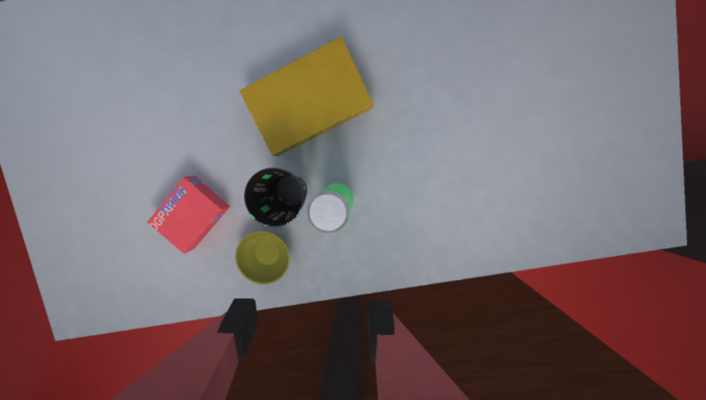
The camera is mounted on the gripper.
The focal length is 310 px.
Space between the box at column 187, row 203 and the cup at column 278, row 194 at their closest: 78 mm
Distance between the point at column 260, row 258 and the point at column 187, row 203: 144 mm
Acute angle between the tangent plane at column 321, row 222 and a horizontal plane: 1 deg
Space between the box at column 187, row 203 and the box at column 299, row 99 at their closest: 119 mm
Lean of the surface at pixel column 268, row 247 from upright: 89 deg
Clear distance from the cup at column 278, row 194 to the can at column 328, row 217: 11 mm
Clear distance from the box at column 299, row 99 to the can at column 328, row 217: 79 mm
